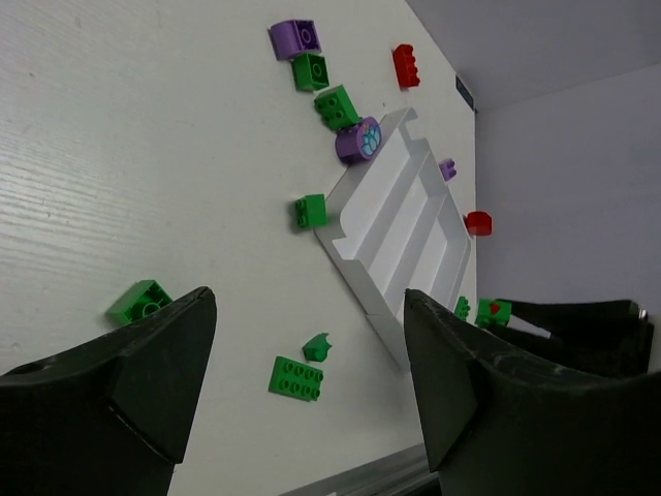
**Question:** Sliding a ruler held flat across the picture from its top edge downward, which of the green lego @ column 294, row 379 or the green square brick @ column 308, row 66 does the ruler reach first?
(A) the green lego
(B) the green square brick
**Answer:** B

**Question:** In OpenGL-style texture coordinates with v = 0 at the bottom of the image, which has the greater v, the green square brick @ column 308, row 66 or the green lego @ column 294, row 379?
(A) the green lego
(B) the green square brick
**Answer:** B

